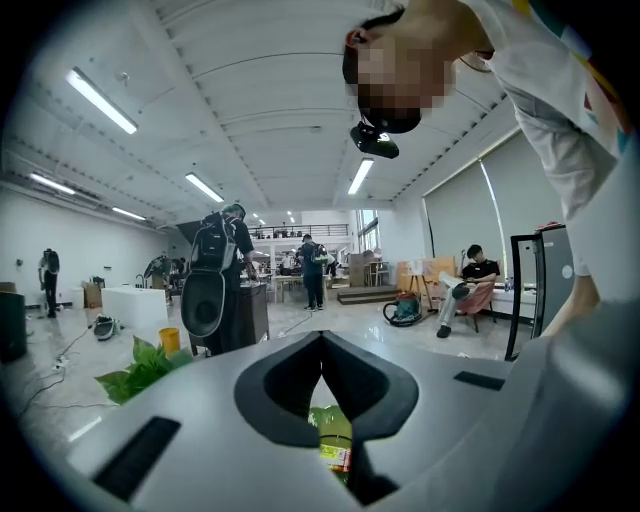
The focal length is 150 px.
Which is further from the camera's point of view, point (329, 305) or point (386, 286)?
point (386, 286)

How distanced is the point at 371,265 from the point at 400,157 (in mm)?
3226

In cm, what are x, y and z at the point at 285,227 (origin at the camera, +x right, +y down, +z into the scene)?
(-112.8, -105.7, 502.4)

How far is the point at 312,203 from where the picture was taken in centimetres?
411.0

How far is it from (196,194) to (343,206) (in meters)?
3.93

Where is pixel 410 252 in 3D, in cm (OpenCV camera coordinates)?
(243.7, -15.7, 364.5)

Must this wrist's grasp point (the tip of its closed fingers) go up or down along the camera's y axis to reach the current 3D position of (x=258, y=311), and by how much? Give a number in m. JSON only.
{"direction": "down", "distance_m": 0.467}

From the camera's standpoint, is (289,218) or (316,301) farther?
(289,218)

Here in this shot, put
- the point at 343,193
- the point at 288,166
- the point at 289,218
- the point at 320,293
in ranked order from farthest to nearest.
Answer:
the point at 289,218
the point at 343,193
the point at 320,293
the point at 288,166

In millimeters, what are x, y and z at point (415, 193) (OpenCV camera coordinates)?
(2358, -1585, 3144)

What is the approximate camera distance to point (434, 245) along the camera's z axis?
10.000 feet

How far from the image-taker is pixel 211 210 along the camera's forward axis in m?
3.95

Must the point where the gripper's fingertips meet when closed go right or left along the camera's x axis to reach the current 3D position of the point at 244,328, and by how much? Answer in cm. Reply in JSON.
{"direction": "left", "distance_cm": 67.4}

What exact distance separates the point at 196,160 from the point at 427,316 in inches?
190.41

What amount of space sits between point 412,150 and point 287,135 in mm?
2143

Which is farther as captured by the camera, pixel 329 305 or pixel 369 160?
pixel 329 305

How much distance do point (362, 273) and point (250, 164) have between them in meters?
4.29

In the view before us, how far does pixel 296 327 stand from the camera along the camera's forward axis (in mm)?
2171

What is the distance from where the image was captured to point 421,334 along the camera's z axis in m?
1.57

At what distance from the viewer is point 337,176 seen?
3.04 m

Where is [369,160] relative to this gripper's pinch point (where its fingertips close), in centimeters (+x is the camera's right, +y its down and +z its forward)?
(78.9, -159.2, 194.9)

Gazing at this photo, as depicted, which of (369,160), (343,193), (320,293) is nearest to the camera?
(369,160)

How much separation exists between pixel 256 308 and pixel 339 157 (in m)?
2.74

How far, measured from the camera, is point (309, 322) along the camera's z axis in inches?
94.60

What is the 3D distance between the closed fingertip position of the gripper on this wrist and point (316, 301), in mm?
3291

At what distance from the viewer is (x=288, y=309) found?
3.25 meters

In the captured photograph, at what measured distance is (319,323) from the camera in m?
2.34
